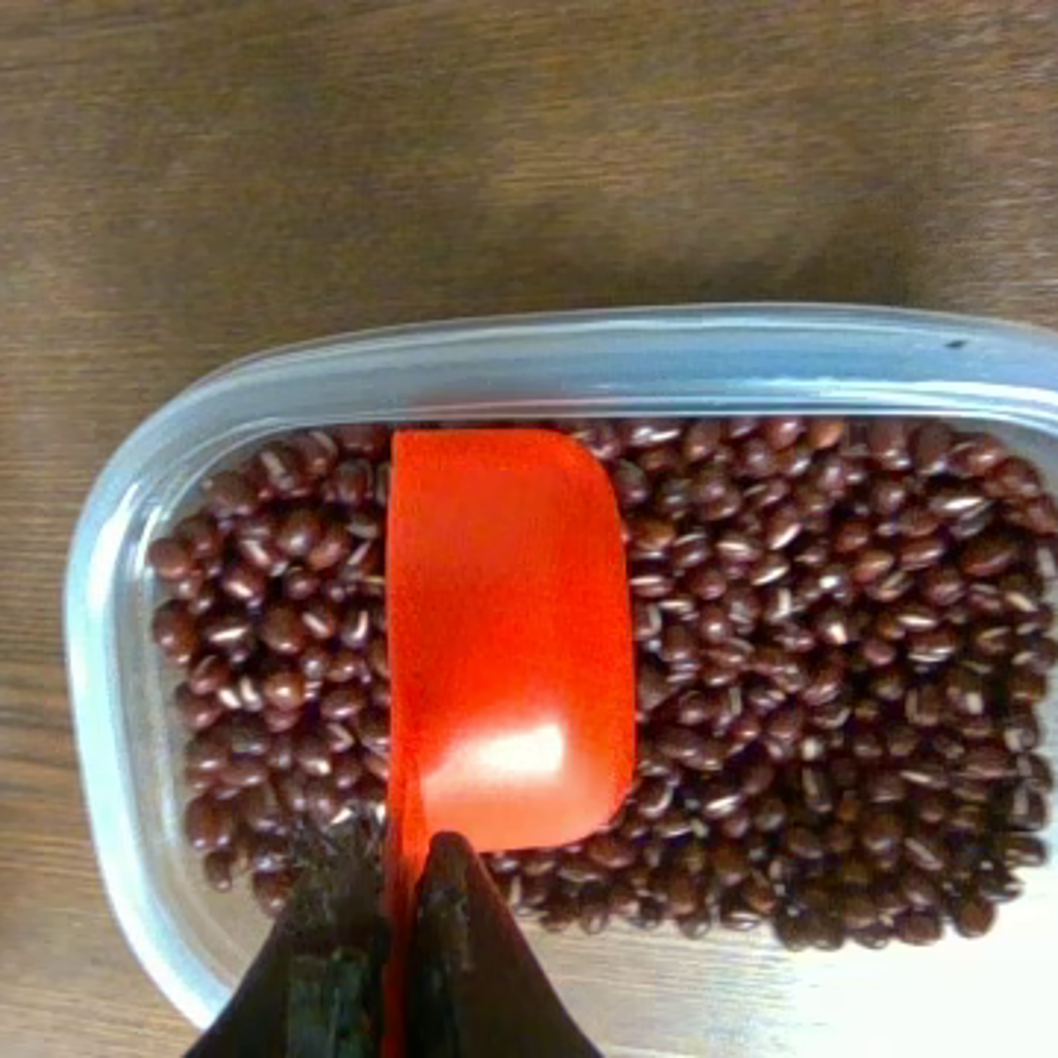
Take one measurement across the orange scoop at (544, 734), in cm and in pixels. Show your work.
Real span ≈ 2.8 cm
Edges: (392, 734), (633, 734)
Span in the image = 633 - 392 = 241 px
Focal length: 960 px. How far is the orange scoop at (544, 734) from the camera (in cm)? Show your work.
Depth = focal length × real span / span in the image = 960 × 2.8 / 241 = 11.2 cm
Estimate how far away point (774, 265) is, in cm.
17.6
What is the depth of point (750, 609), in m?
0.16
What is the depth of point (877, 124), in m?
0.17
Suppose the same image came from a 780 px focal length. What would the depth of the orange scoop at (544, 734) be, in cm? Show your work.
Depth = focal length × real span / span in the image = 780 × 2.8 / 241 = 9.1 cm
